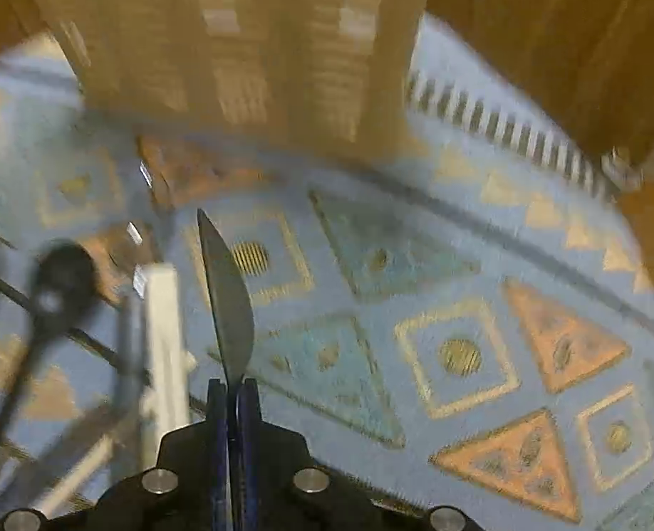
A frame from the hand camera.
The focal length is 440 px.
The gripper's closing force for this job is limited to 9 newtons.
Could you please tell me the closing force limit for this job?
9 newtons
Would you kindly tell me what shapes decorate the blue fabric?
It is decorated with triangles and with square outlines that have round spots inside.
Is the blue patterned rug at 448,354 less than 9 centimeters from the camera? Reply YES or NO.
NO.
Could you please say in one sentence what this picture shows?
A dark gripper is holding a knife-like blade above a blue patterned cloth or rug, with some utensils to the left and a cardboard box at the top.
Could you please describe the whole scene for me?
A blue fabric with orange, green and yellow geometric shapes lies over a brown wood-like surface. A brown cardboard box sits at the top, and several utensils, including a black spoon-like one, are on the left. Dark gripper jaws reach in from the bottom with a pointed blade between them.
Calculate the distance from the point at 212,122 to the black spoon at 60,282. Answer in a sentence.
Measured point to point, the point at 212,122 and the black spoon at 60,282 are 11.1 centimeters apart.
